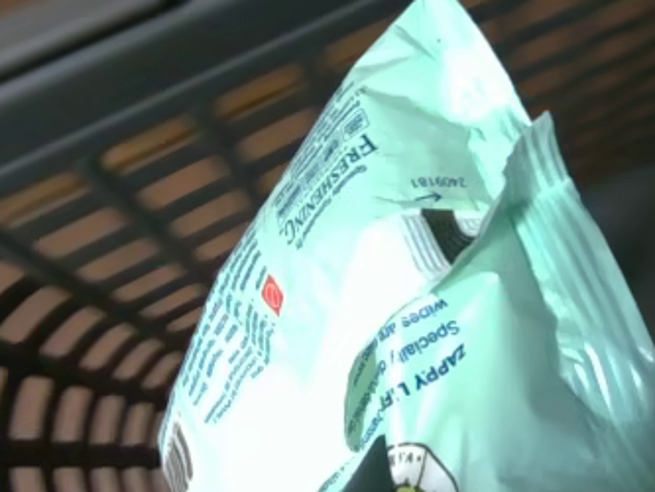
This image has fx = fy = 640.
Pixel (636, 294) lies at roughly 347 mm from the camera.
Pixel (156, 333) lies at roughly 305 mm from the camera.
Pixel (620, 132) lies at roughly 318 mm from the camera.
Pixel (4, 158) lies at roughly 187 mm from the camera.
